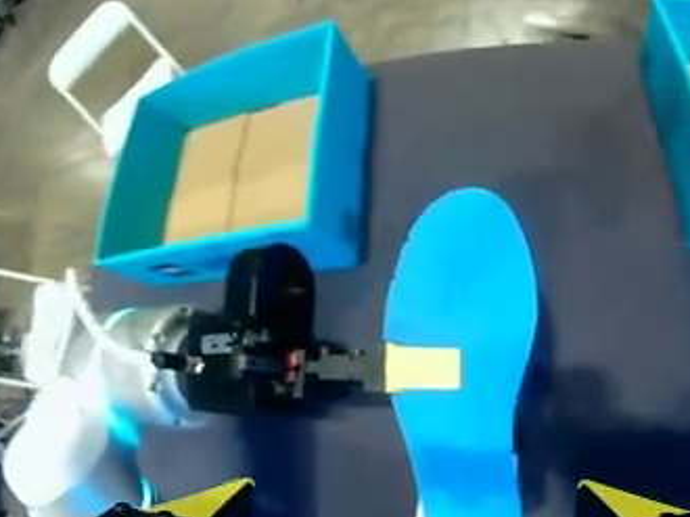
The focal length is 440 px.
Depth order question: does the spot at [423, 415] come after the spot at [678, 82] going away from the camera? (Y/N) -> N
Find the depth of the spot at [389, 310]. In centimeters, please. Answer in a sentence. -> In this image, the depth of the spot at [389, 310] is roughly 25.8 cm.
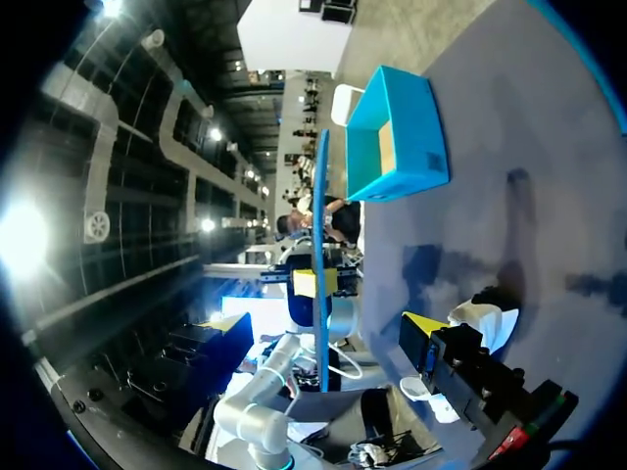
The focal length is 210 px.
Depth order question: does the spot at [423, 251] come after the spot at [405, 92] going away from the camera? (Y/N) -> Y
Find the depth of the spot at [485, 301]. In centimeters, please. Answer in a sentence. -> In this image, the depth of the spot at [485, 301] is roughly 23.6 cm.
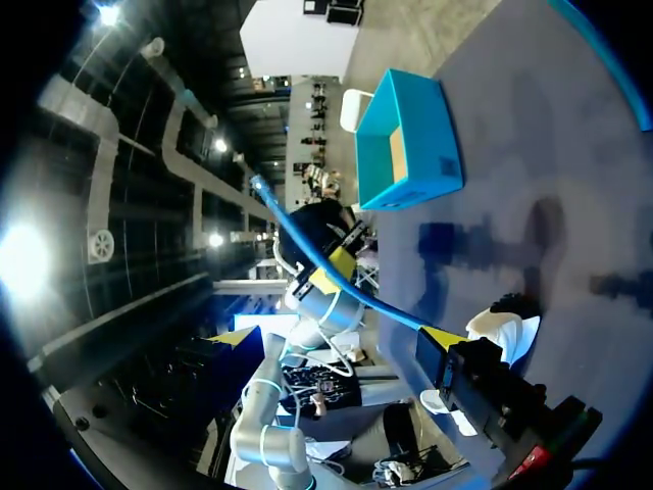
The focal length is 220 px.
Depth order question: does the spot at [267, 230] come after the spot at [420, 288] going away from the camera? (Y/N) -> Y
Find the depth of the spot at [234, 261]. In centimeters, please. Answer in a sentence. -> In this image, the depth of the spot at [234, 261] is roughly 711.8 cm.
